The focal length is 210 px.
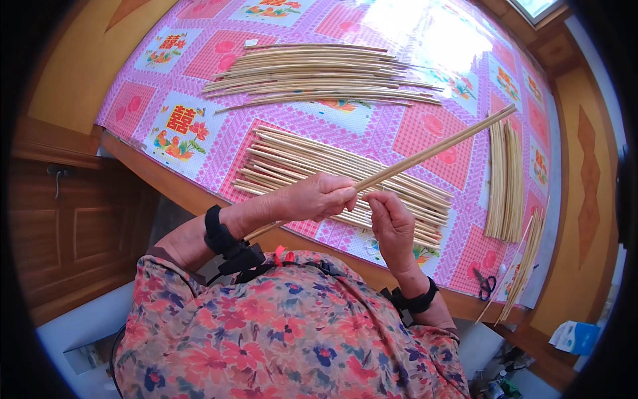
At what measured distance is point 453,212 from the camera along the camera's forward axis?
0.543 m

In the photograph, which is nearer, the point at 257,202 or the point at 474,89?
the point at 257,202

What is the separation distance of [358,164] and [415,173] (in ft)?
0.571

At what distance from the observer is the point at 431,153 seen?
0.760 feet

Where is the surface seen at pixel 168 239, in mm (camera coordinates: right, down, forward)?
(-213, 59, 226)

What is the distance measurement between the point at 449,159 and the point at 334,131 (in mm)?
378

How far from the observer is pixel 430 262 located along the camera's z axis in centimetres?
53.4

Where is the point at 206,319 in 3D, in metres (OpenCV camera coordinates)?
(-0.106, 0.115, 0.146)

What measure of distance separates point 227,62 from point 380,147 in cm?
56.4

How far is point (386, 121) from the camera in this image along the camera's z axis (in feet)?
1.770

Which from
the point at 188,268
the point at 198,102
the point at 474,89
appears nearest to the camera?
the point at 188,268

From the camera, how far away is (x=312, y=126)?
530 mm

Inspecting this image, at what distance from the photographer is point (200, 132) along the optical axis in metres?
0.520

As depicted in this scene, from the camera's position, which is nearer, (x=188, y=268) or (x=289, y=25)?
(x=188, y=268)

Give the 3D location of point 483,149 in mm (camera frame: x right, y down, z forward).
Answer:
(613, -182, 566)

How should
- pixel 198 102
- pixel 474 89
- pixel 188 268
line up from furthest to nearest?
pixel 474 89 → pixel 198 102 → pixel 188 268

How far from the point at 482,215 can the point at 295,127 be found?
0.686 m

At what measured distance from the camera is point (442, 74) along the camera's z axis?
0.557m

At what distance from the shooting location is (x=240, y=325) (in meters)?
0.154

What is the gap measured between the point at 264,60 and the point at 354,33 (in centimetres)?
32.9

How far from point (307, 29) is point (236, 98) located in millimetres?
354

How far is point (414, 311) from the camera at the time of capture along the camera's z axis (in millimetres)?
281

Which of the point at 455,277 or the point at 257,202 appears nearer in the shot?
the point at 257,202
